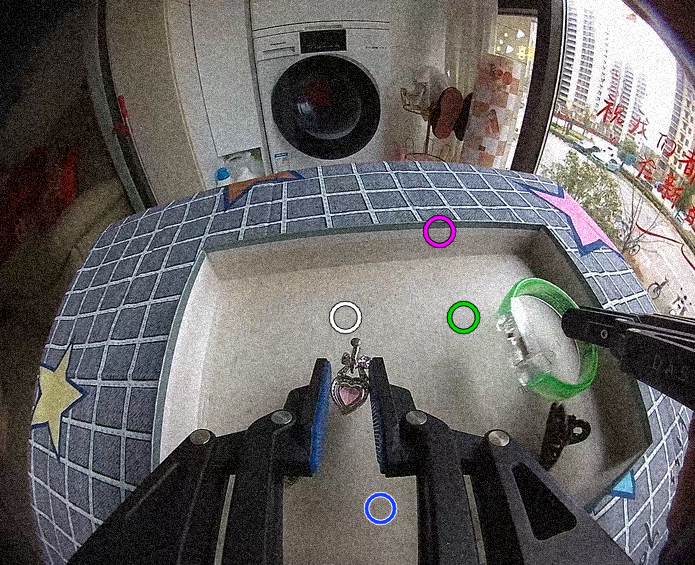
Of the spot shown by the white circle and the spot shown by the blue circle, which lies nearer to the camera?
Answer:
the spot shown by the blue circle
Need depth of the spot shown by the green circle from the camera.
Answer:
0.174 m
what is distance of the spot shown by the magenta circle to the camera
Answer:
0.194 m
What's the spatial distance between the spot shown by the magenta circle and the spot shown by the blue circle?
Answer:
0.188 m
